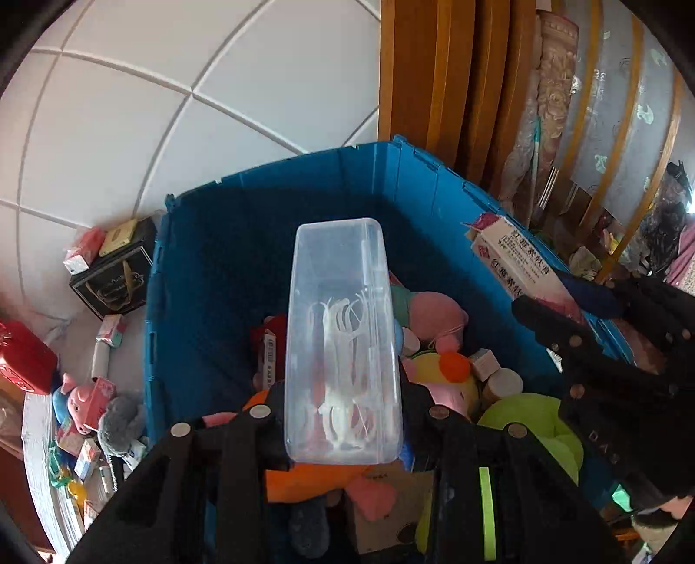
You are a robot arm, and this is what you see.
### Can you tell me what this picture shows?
Black gripper jaws hold a clear plastic container with white items inside over an open blue bin of colourful soft toys and other things, while another black gripper holds a small carton on the right.

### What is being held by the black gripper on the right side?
It is a small, mostly white and pink carton with printed writing on it.

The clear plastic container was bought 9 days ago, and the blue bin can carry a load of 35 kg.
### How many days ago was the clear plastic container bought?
It was bought 9 days ago.

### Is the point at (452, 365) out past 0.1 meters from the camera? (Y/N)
Y

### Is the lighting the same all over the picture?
No, the wall at the upper left is bright, while the inside of the bin and the lower part are darker.

